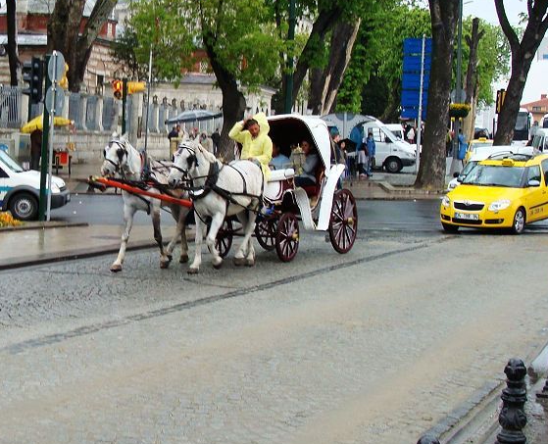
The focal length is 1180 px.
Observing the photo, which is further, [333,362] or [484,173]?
[484,173]

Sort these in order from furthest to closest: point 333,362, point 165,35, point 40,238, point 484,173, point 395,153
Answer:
point 395,153 > point 165,35 > point 484,173 > point 40,238 > point 333,362

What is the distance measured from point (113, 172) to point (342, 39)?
35.6m

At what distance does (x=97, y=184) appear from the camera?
1579cm

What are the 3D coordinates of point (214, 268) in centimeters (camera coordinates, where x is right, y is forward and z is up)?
(-84, 1660, -65)

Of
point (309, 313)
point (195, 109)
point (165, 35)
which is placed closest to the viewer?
point (309, 313)

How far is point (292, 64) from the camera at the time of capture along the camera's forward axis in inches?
1475

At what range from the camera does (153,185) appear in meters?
16.0

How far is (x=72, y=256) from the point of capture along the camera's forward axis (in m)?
17.6

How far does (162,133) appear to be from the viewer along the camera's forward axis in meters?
60.5

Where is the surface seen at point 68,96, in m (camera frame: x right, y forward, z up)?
(-7.90, 45.47, 4.82)

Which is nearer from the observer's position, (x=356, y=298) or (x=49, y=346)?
(x=49, y=346)

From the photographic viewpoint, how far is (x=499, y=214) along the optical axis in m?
24.5

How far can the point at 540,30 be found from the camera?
132 ft

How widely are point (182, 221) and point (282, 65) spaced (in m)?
21.9

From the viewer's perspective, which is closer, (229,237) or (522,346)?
(522,346)

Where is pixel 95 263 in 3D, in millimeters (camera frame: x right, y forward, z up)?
(-2593, 17195, -598)

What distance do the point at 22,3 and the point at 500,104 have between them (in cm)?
3700

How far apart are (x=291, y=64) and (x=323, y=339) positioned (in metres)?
26.6

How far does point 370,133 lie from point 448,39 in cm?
1477

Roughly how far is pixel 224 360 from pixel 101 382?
4.55ft

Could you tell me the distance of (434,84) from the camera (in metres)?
36.5

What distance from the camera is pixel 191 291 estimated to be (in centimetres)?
1427
